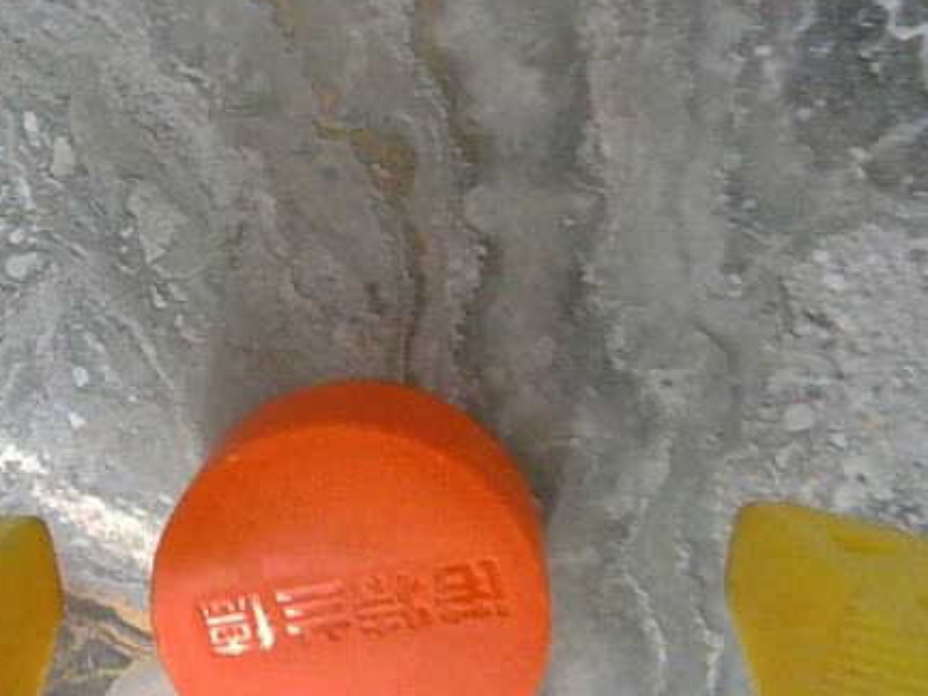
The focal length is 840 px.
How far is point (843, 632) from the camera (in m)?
0.072
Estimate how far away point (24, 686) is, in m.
0.086
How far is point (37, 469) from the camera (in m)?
0.126
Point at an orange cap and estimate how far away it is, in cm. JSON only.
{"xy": [349, 576], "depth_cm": 9.9}
